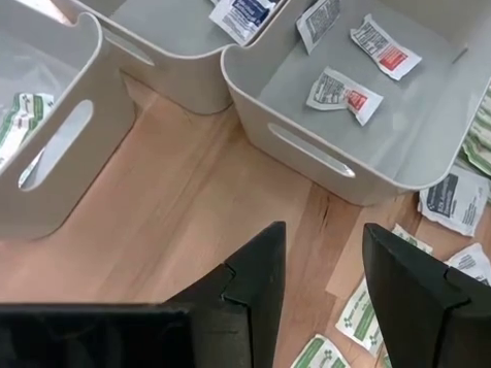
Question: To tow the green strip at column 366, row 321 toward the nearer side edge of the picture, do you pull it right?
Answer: yes

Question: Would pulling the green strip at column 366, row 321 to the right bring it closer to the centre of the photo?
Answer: no

